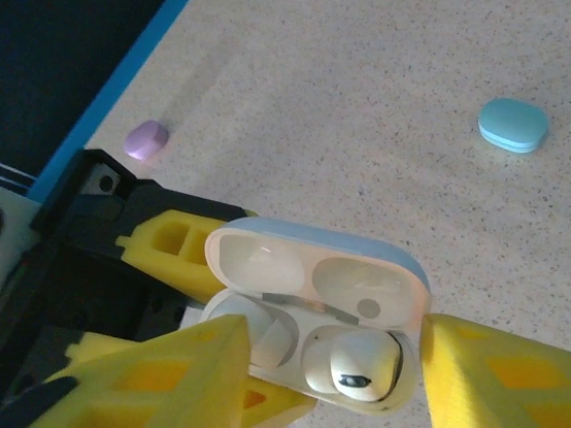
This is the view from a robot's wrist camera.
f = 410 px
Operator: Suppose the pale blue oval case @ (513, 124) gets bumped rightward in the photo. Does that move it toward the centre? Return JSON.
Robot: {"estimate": "no"}
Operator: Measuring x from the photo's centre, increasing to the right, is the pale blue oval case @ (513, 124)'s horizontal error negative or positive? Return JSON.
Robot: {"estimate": "positive"}
